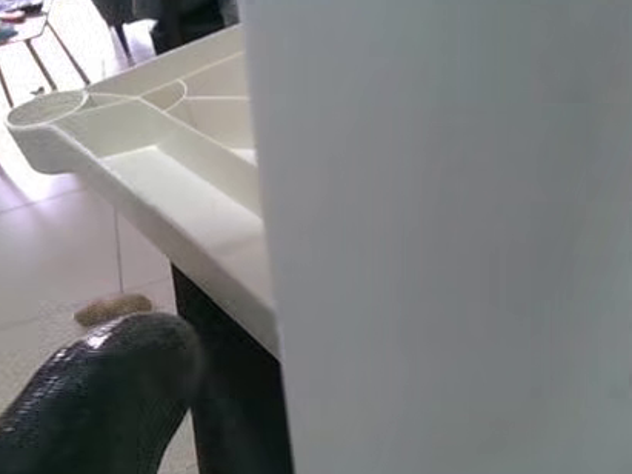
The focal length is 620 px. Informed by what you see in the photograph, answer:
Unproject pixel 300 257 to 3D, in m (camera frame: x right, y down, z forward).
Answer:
(-0.001, 0.002, 0.062)

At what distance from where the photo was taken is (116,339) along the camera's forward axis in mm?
83

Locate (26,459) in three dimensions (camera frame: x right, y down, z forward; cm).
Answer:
(-2.9, 2.2, 6.2)

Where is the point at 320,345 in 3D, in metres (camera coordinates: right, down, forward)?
(0.001, 0.011, 0.064)

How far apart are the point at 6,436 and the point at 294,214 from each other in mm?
38

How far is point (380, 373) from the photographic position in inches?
2.36

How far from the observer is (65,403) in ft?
0.226

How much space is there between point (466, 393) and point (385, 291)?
0.013m

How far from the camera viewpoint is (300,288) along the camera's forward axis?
0.209ft

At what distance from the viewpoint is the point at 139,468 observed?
0.076 m

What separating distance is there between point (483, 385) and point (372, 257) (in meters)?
0.016

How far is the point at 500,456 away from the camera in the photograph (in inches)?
2.32

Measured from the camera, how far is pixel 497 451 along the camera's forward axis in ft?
0.193

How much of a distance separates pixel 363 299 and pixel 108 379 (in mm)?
36

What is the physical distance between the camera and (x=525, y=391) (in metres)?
0.057

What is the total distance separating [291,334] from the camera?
6.7cm

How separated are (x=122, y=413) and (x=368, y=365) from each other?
0.107ft
